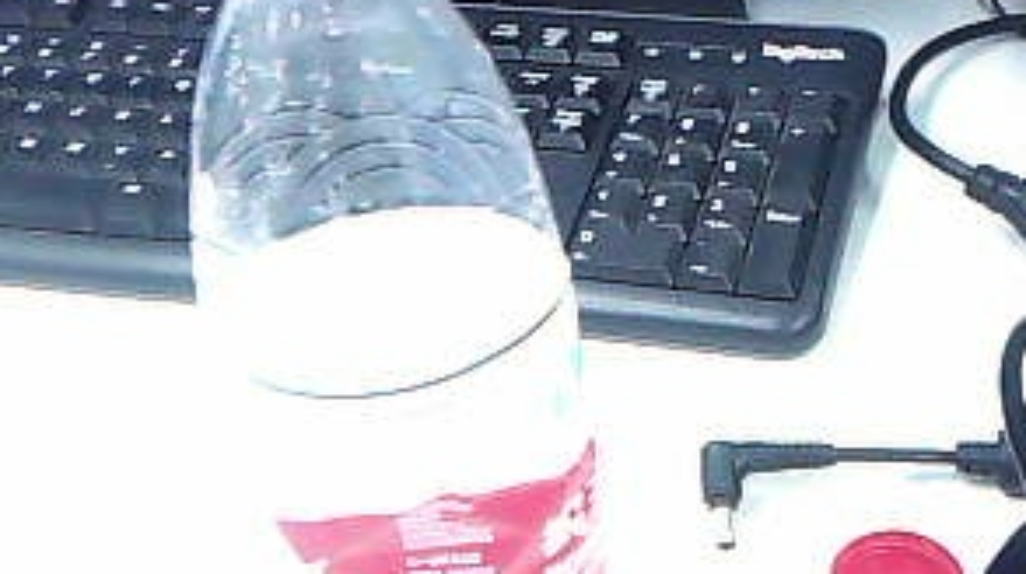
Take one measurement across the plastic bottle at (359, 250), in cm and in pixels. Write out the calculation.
Actual size: about 6.6 cm
Endpoints: (201, 293), (543, 200)
Apparent size = sqrt((543 - 201)^2 + (293 - 200)^2) = 354 px
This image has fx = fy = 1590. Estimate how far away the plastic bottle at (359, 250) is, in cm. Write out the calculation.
Distance = focal length * actual size / apparent size = 1590 * 6.6 / 354 = 29.6 cm
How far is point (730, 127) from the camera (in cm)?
54.2
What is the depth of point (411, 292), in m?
0.291
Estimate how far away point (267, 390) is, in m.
0.305
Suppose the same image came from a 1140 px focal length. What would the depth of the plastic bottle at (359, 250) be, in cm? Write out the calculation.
Distance = focal length * actual size / apparent size = 1140 * 6.6 / 354 = 21.3 cm
